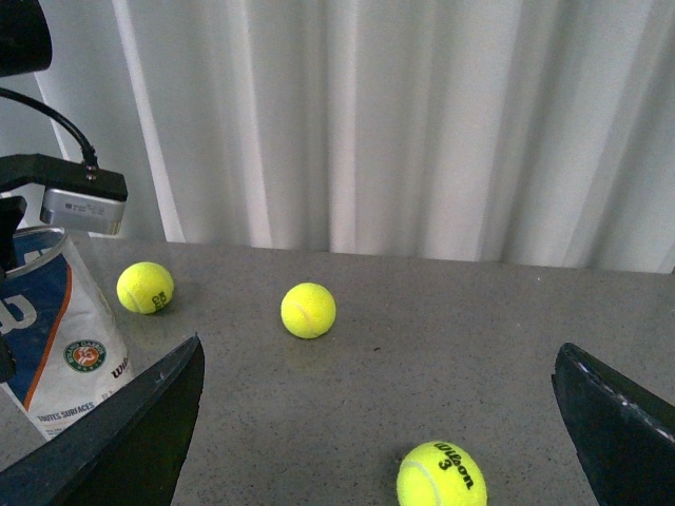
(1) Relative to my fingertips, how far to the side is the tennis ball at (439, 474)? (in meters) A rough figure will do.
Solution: Estimate: 0.07 meters to the right.
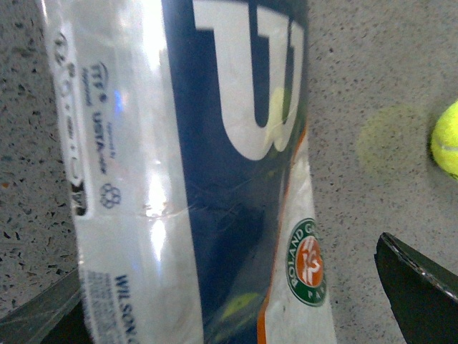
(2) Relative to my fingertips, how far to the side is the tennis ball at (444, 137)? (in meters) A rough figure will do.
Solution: Estimate: 0.14 meters to the right.
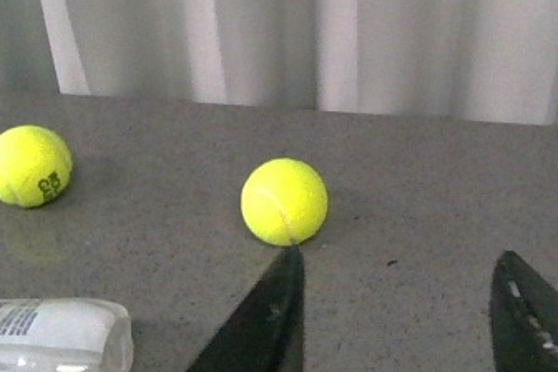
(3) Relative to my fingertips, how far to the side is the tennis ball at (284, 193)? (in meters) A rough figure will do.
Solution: Estimate: 0.04 meters to the left.
